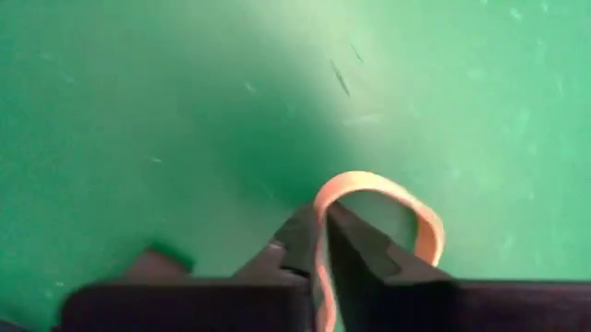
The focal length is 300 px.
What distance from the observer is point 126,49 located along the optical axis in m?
0.106

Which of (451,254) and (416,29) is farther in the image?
(451,254)

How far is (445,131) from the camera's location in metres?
0.118

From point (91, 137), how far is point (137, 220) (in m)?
0.037

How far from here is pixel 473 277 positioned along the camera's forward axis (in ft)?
0.444

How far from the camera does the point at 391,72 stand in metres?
0.112

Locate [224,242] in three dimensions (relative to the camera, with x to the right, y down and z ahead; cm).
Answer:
(-3.0, 3.3, 12.6)

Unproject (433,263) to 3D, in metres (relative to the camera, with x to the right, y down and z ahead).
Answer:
(0.058, 0.041, 0.125)

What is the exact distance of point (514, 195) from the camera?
126 millimetres

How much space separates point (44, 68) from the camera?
0.106 meters

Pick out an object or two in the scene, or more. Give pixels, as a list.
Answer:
- tan rubber band (399,192)

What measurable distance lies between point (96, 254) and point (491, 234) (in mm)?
170

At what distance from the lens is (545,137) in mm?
121

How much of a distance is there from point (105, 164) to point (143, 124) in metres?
0.022

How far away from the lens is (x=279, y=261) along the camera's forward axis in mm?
63

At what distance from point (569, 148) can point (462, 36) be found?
0.067 meters
